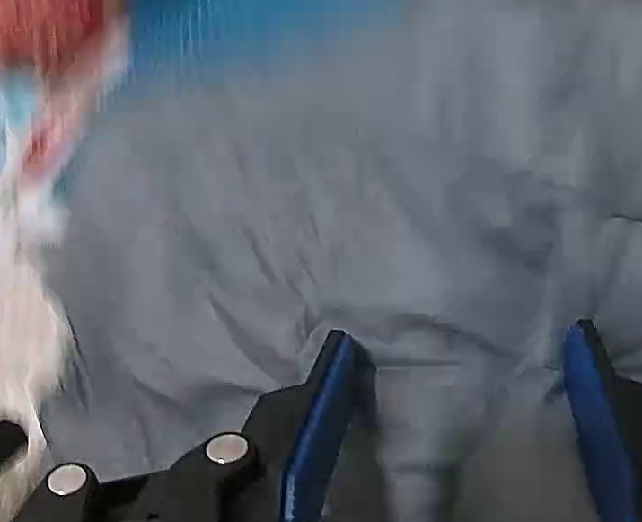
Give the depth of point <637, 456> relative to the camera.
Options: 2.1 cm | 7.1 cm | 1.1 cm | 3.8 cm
7.1 cm
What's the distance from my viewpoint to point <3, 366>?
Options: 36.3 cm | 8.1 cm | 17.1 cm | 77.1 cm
36.3 cm
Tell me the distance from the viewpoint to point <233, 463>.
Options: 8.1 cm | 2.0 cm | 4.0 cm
8.1 cm
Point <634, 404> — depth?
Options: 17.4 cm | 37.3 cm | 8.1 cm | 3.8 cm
8.1 cm
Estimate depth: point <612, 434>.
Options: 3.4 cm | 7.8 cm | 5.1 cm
7.8 cm
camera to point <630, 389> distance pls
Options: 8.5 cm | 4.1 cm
8.5 cm
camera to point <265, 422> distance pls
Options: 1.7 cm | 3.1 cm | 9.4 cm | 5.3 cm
9.4 cm
